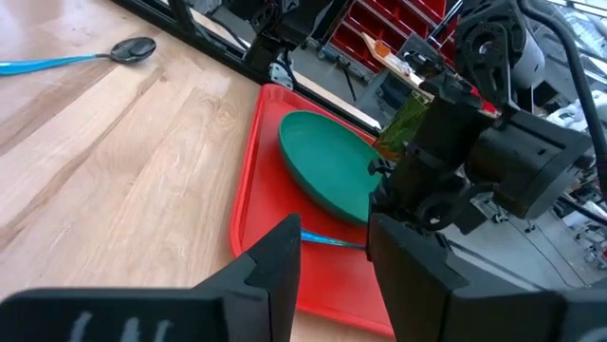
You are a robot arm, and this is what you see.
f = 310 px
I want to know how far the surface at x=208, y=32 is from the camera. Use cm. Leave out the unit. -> 58.3
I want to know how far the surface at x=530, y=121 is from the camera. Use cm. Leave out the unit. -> 24.5
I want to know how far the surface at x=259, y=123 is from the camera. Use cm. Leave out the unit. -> 46.5
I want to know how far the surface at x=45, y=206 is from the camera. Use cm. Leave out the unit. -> 23.6
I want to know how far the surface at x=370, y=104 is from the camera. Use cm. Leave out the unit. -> 311.6
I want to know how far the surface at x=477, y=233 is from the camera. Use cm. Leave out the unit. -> 293.1
